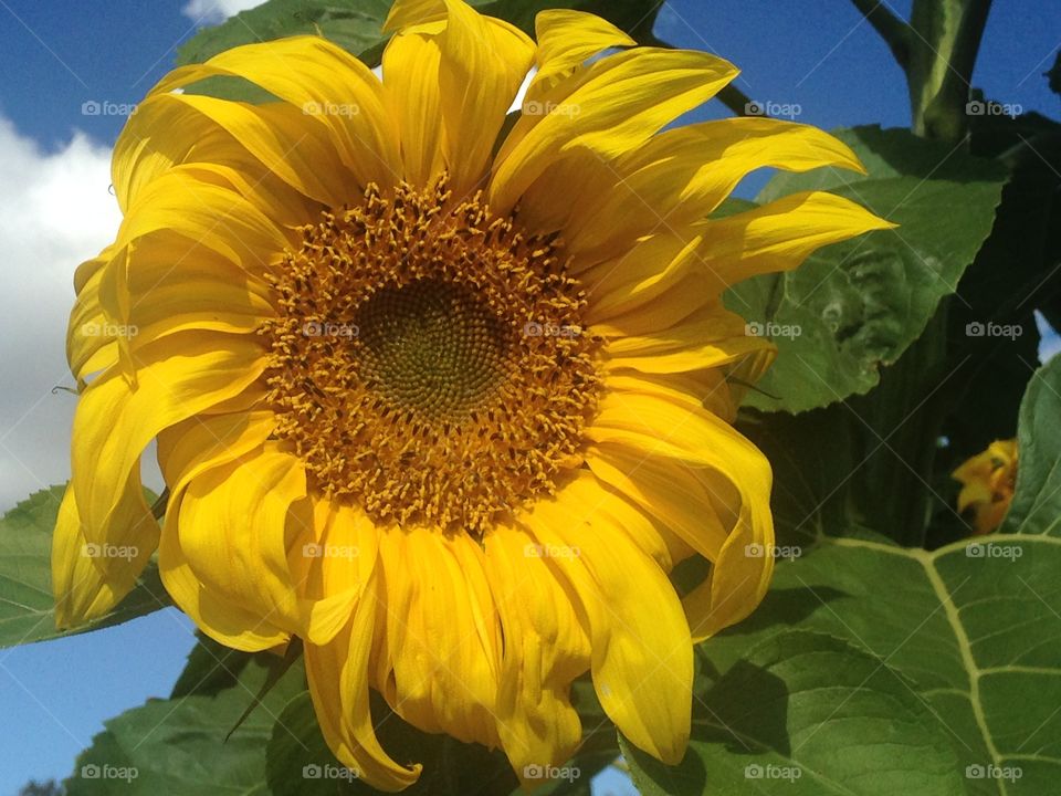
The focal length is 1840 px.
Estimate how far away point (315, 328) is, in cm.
59.7
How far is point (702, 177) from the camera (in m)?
0.549
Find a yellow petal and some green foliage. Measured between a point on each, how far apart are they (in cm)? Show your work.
Yellow petal: at (694, 177), depth ≈ 55.1 cm
Green foliage: at (871, 266), depth ≈ 60.5 cm
Difference across the image ≈ 6.7 cm
Depth difference = 60.5 − 55.1 = 5.4 cm
Straight-line distance = √(difference across the image² + depth difference²) = √(6.7² + 5.4²) = 8.6 cm
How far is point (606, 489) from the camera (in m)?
0.589
